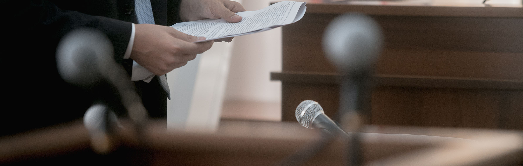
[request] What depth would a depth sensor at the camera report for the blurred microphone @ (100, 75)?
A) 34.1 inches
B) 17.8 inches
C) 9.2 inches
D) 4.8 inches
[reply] B
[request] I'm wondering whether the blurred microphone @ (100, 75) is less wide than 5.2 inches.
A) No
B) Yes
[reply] B
